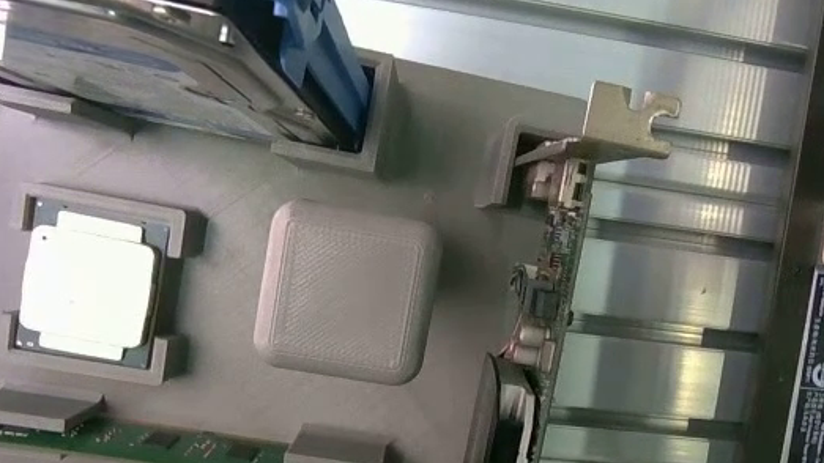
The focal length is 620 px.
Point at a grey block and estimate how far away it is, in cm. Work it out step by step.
Pixel: (350, 276)
Opposite edges: (264, 280), (430, 306)
Size in pixels = √((430 - 264)² + (306 - 280)²) = 168 px
Actual size ≈ 2.8 cm
Distance = focal length × actual size / size in pixels = 620 × 2.8 / 168 = 10.3 cm
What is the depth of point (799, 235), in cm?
24.7
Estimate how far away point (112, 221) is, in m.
0.219
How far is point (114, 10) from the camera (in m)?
0.093
